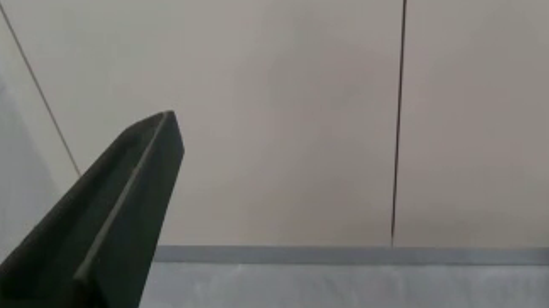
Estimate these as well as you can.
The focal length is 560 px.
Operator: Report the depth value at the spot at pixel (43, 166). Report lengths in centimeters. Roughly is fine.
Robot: That's 76cm.
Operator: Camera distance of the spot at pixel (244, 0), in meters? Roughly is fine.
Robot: Depth: 0.57m.
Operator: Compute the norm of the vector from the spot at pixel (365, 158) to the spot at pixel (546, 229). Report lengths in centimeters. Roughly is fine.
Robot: Straight line: 29cm.
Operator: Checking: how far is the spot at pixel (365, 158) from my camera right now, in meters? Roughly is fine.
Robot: It's about 0.70m away.
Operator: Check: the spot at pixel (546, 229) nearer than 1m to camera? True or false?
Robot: true
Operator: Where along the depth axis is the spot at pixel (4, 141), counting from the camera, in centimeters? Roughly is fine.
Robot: The camera is 68cm from the spot at pixel (4, 141).
